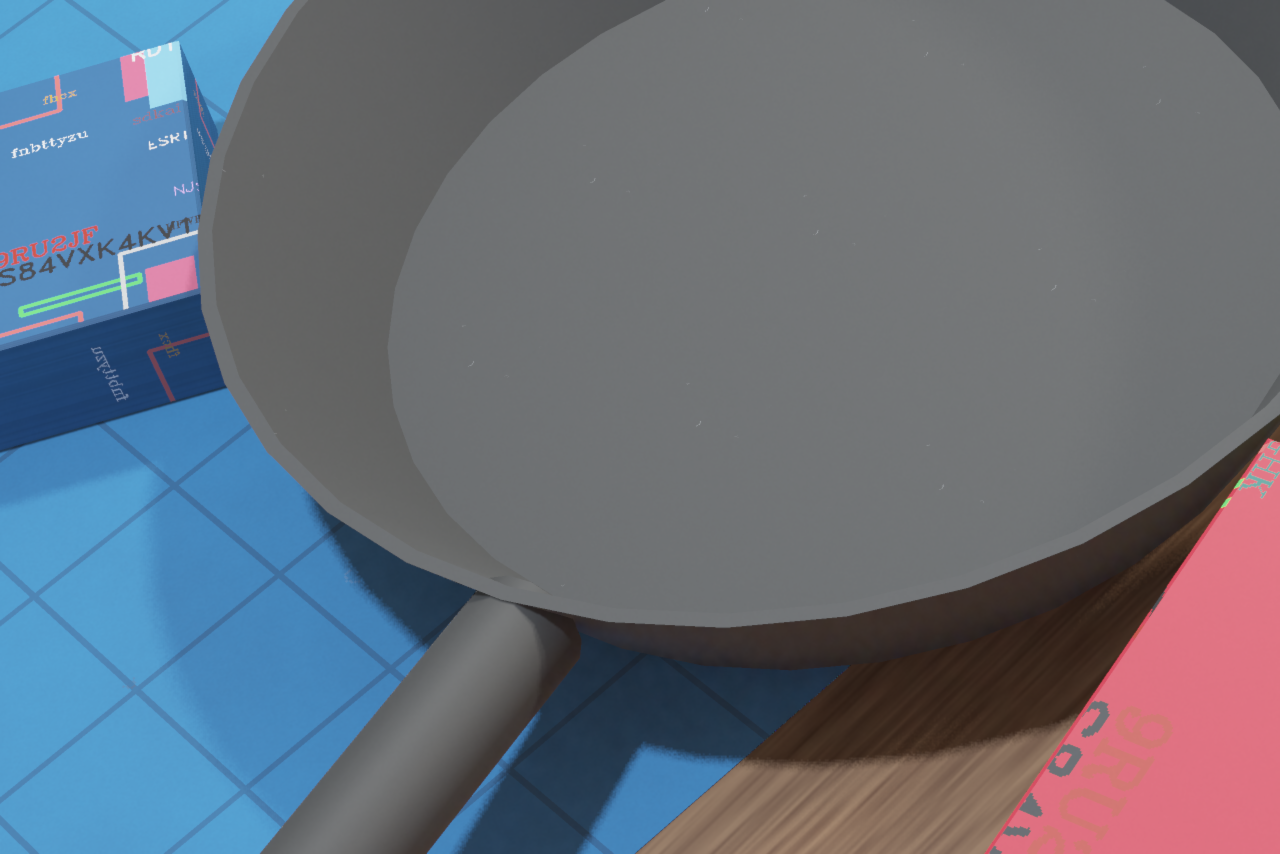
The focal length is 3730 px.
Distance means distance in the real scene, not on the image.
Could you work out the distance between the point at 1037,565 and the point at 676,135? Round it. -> 18 cm.
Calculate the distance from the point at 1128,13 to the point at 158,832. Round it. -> 26 cm.
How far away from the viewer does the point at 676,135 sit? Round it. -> 77 cm.
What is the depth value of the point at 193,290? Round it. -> 74 cm.
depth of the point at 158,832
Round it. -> 69 cm.
